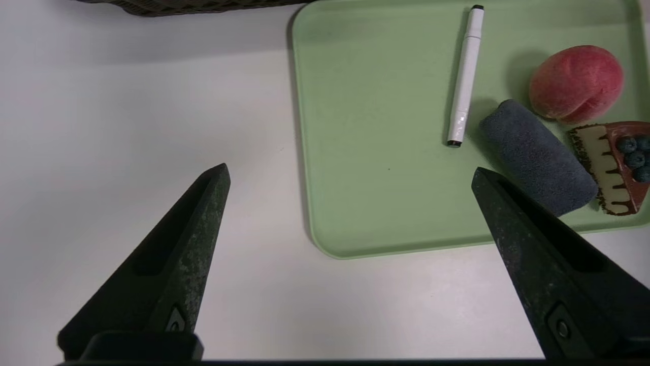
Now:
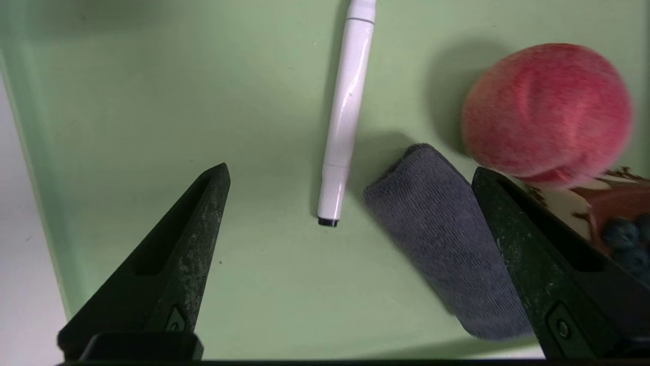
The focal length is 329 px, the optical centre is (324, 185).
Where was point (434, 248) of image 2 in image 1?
[523, 148]
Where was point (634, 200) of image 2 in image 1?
[632, 127]
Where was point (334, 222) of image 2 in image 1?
[459, 143]
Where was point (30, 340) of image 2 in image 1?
[274, 210]
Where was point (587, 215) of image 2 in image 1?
[606, 135]
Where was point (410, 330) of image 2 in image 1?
hidden
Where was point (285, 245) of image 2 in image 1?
[426, 161]
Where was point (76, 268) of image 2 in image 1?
[306, 167]
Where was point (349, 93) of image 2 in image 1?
[468, 73]
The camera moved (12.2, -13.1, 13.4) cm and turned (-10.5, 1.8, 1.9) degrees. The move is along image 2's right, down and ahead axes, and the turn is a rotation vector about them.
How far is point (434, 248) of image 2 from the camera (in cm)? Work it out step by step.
Same point in image 1: (523, 148)
Lens distortion: small
Without the rotation = (523, 148) rotated by (10.5, -1.8, -1.9) degrees = (514, 80)
Disparity in y = 80 − 248 = -168 px
Pixels from centre = 80 − 185 = -105 px
Depth = (focal length × move down − pixels from centre × move ahead) / disparity = (329 × (-13.1) − (-105) × 13.4) / (-168) = (-4309.9 − (-1407)) / (-168) = -2902.9 / (-168) = 17.3 cm
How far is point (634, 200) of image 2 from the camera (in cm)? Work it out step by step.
Same point in image 1: (632, 127)
Lens distortion: small
Without the rotation = (632, 127) rotated by (10.5, -1.8, -1.9) degrees = (626, 54)
Disparity in y = 54 − 200 = -146 px
Pixels from centre = 54 − 185 = -131 px
Depth = (focal length × move down − pixels from centre × move ahead) / disparity = (329 × (-13.1) − (-131) × 13.4) / (-146) = (-4309.9 − (-1755.4)) / (-146) = -2554.5 / (-146) = 17.5 cm
